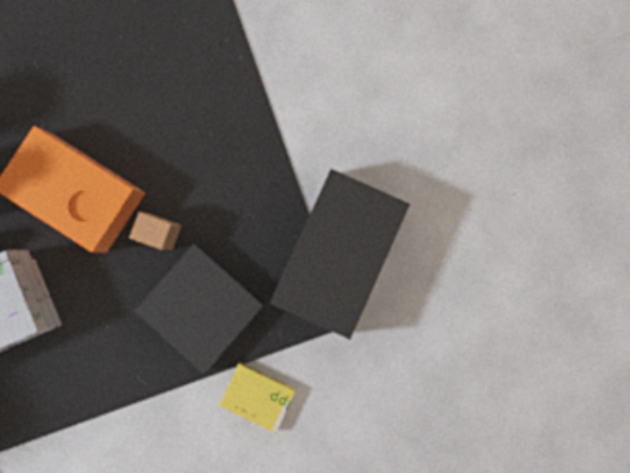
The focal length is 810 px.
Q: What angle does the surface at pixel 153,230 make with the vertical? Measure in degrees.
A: 90°
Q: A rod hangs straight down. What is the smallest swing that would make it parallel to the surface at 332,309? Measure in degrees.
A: 90°
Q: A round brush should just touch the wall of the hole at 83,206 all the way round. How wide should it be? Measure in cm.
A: 3 centimeters
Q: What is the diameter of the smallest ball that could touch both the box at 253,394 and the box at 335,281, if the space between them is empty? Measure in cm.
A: 7 centimeters
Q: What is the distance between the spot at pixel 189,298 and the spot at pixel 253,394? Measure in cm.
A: 11 centimeters
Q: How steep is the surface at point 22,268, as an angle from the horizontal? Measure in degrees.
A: 89°
